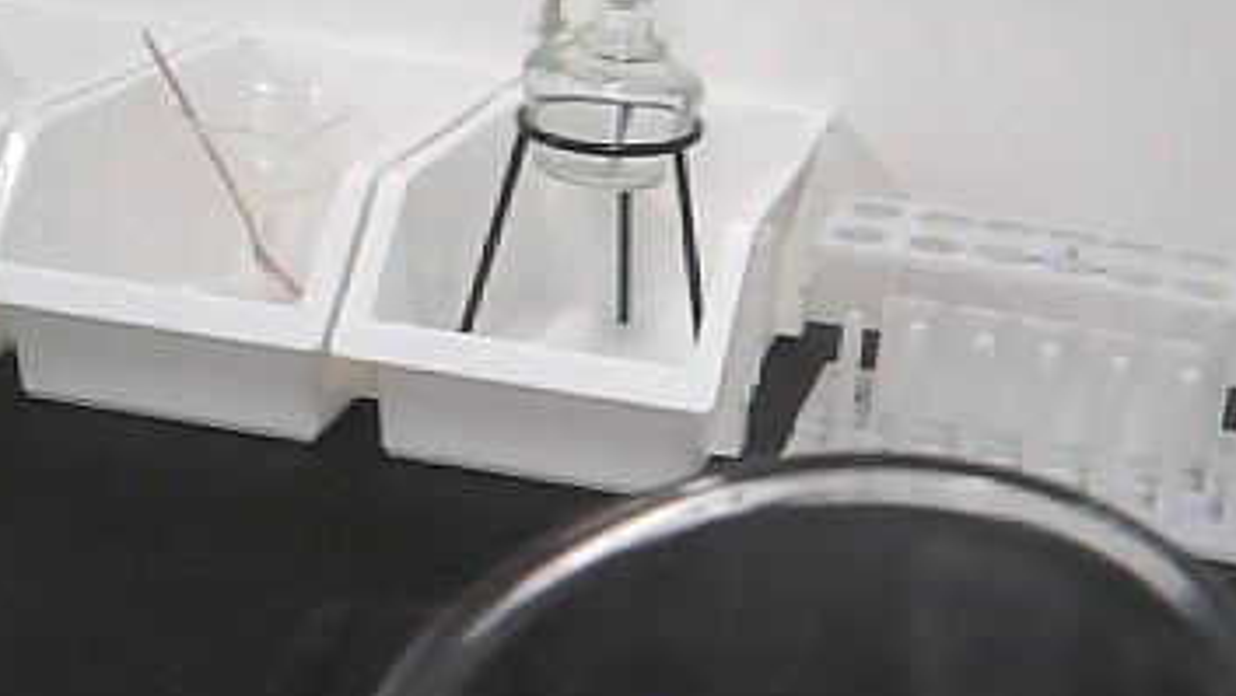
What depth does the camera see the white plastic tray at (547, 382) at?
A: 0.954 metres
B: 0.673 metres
B
